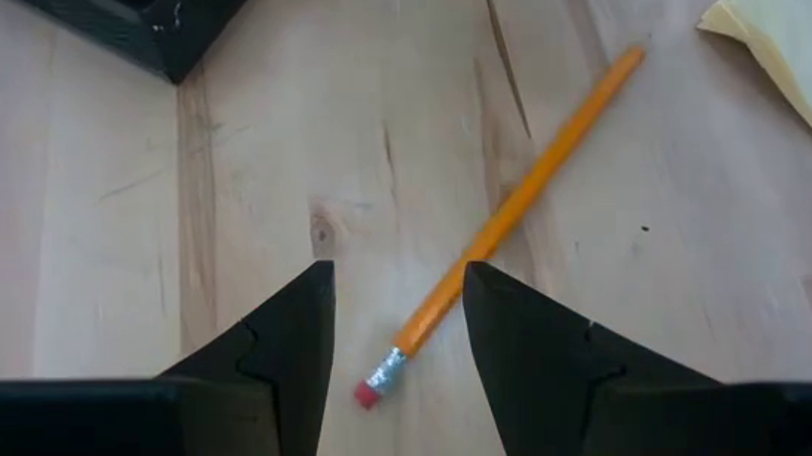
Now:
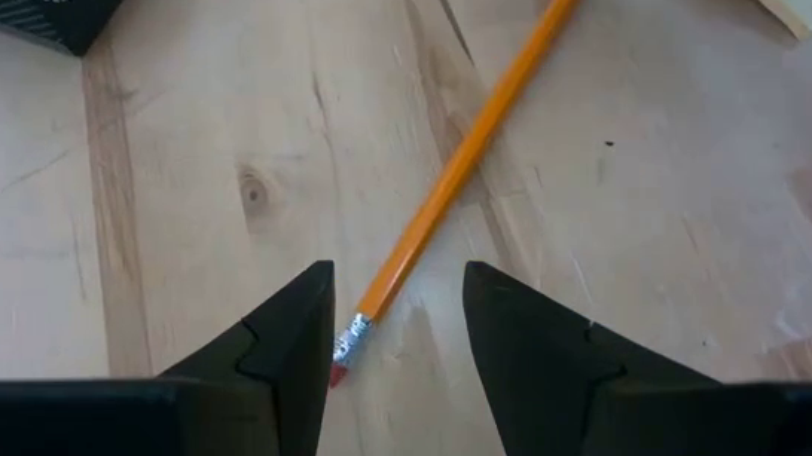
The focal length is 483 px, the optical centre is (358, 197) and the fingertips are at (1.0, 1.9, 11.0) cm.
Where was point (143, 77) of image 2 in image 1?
[231, 111]
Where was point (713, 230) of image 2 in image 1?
[727, 320]
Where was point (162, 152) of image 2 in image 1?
[243, 183]
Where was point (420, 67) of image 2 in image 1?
[482, 137]
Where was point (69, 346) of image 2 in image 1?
[147, 357]
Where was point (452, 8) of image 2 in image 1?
[518, 86]
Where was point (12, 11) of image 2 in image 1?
[129, 41]
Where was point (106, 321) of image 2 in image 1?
[181, 336]
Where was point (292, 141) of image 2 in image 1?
[361, 190]
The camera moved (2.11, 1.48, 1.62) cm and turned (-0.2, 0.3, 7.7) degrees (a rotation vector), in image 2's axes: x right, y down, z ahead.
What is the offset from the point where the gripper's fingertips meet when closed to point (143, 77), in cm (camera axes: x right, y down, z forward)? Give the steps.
In image 1: (231, 111)
Lens distortion: small
With the camera's turn undone = (231, 111) rotated by (0.2, -0.3, -7.7) degrees = (218, 127)
Parallax in x = 218 - 143 = 75 px
Pixels from centre = 218 - 358 = -140 px
Depth = (focal length × move right - pixels from centre × move ahead) / parallax = (483 × 2.11 - (-140) × 1.62) / 75 = (1019.13 - (-226.8)) / 75 = 1245.93 / 75 = 16.6 cm
Right of the camera = (x - centre x) × depth / focal length = (143 - 358) × 16.6 / 483 = -7.4 cm
Down from the camera = (y - centre y) × depth / focal length = (77 - 197) × 16.6 / 483 = -4.1 cm
Offset = (right, down, depth) - fingertips = (-7.4, -4.1, 16.6) - (1.0, 1.9, 11.0) = (-8.4, -6.0, 5.6) cm
Between the fingers? no
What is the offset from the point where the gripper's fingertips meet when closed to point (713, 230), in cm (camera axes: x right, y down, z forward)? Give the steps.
In image 1: (727, 320)
Lens distortion: small
With the camera's turn undone = (727, 320) rotated by (0.2, -0.3, -7.7) degrees = (736, 268)
Parallax in y = 268 - 230 = 38 px
Pixels from centre = 268 - 197 = 71 px
Depth = (focal length × move down - pixels from centre × move ahead) / parallax = (483 × 1.48 - 71 × 1.62) / 38 = (714.84 - 115.02) / 38 = 599.82 / 38 = 15.8 cm
Right of the camera ≈ 11.8 cm
Down from the camera ≈ 1.1 cm
Offset = (right, down, depth) - fingertips = (11.8, 1.1, 15.8) - (1.0, 1.9, 11.0) = (10.8, -0.8, 4.8) cm
Between the fingers? no
